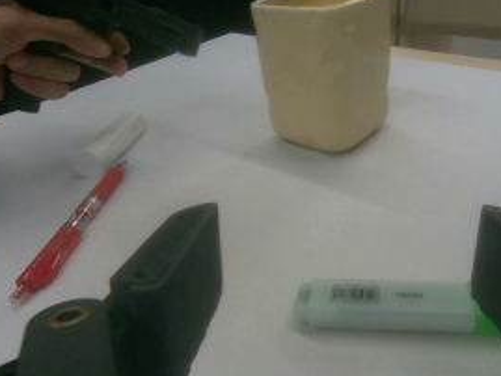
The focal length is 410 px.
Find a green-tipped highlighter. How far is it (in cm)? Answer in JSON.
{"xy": [392, 306], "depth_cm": 18.5}
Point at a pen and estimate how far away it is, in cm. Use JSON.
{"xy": [69, 235], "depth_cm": 26.1}
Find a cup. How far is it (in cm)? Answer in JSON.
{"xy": [326, 64], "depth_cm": 26.9}
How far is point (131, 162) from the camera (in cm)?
35.0
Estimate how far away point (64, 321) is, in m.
0.07
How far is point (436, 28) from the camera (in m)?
1.55
